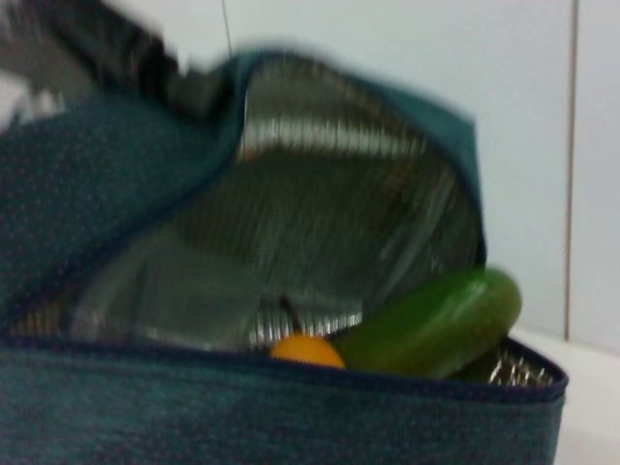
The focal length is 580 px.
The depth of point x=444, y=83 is forty-one centimetres.
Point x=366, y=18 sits forty-five centimetres from the camera.
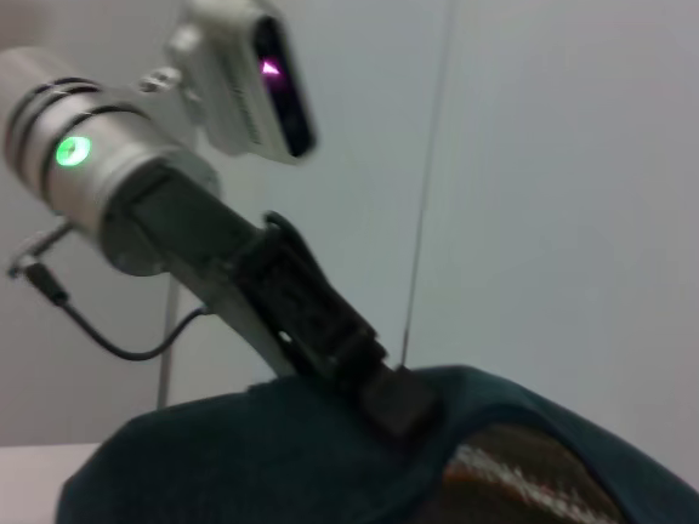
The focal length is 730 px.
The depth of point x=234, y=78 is thirty-six centimetres.
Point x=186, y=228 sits twenty-eight centimetres from the camera.
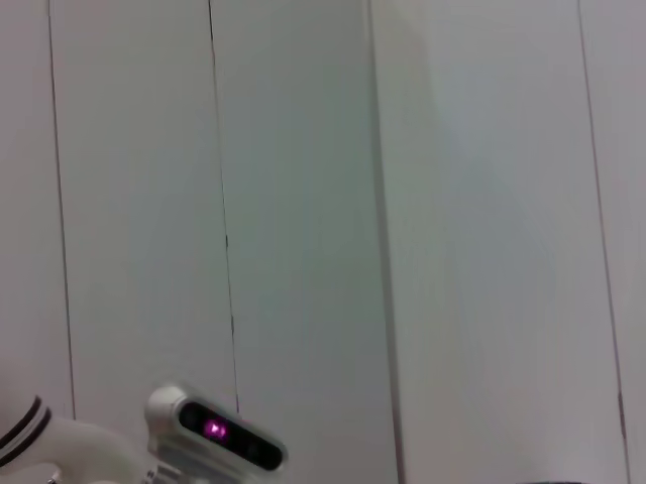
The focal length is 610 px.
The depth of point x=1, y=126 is one hundred twenty-three centimetres.
